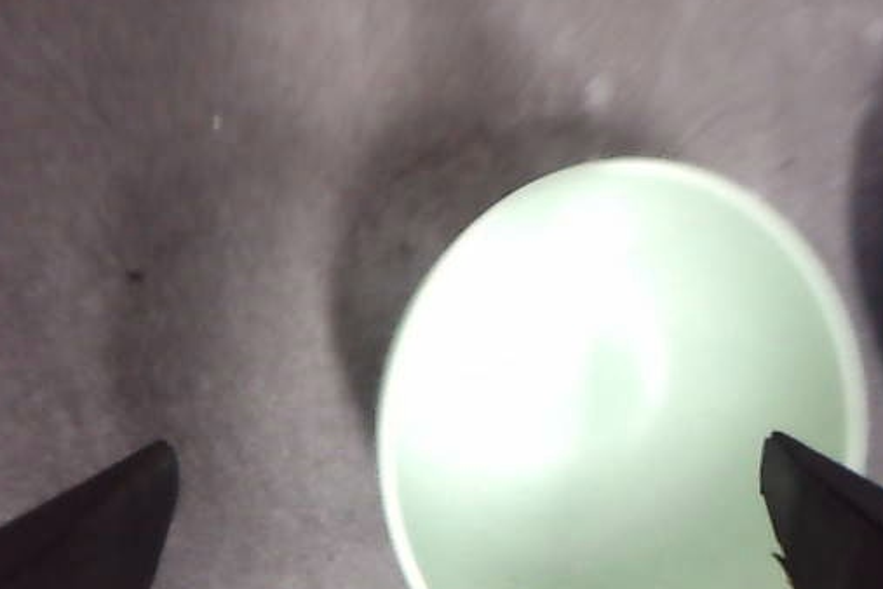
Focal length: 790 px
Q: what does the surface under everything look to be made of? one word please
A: fabric
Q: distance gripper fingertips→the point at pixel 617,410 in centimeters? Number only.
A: 13.7
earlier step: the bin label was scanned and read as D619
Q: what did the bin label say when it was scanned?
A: it said D619
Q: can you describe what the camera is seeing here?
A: a pale green, round, shiny dish sits on a dull greyish surface, with a soft shadow beside it. two dark gripper fingertips poke in from the lower corners, and the right one overlaps the dish. there's also a bit of something dark at the right edge.
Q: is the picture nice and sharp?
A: no, it's rather blurry
